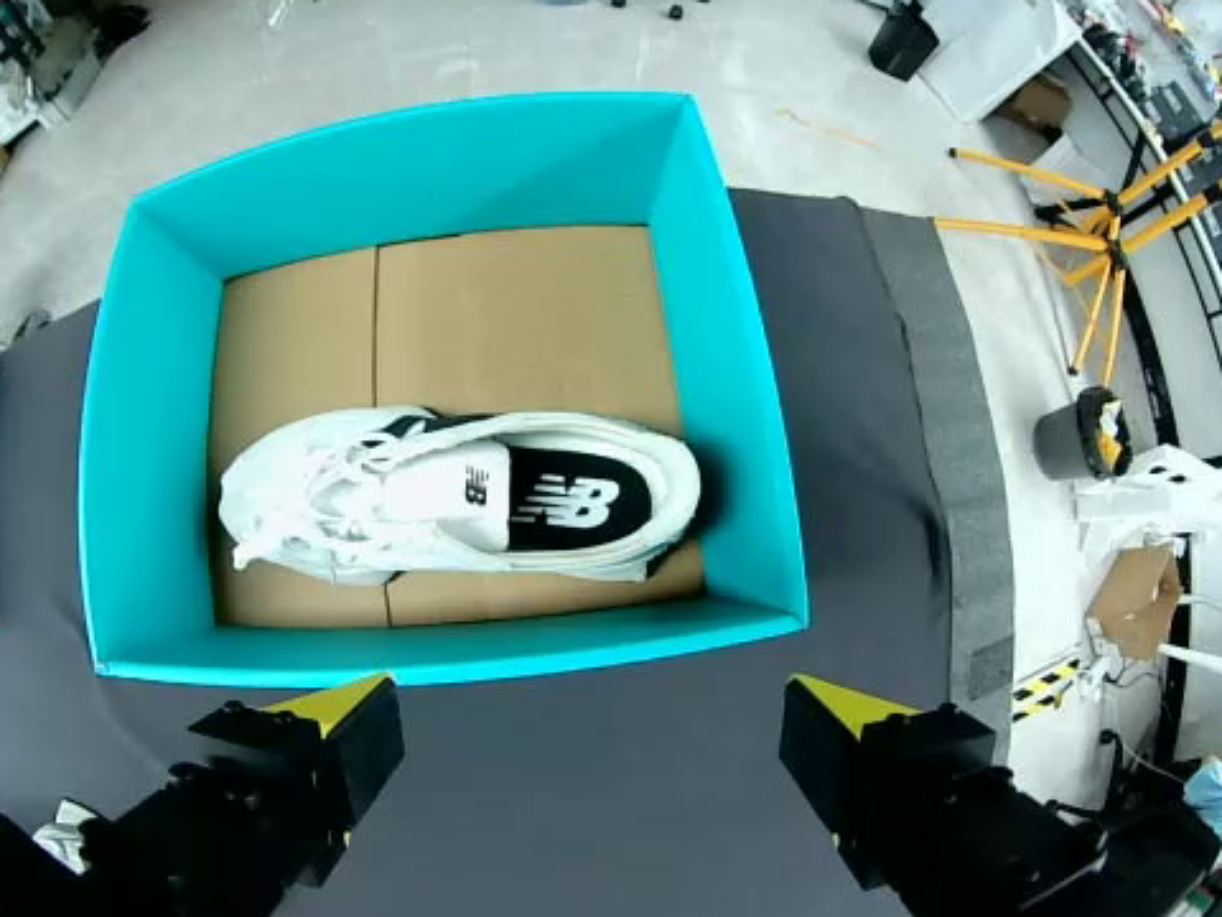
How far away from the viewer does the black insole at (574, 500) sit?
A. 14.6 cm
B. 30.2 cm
B.
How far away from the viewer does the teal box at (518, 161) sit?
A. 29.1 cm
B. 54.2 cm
A.
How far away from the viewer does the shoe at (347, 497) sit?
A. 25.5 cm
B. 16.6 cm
A.
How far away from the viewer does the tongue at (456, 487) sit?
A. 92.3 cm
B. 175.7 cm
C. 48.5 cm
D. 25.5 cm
D.
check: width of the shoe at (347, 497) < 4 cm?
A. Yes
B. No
B.
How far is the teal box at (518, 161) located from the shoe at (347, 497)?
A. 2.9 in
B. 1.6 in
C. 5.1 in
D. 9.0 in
D.
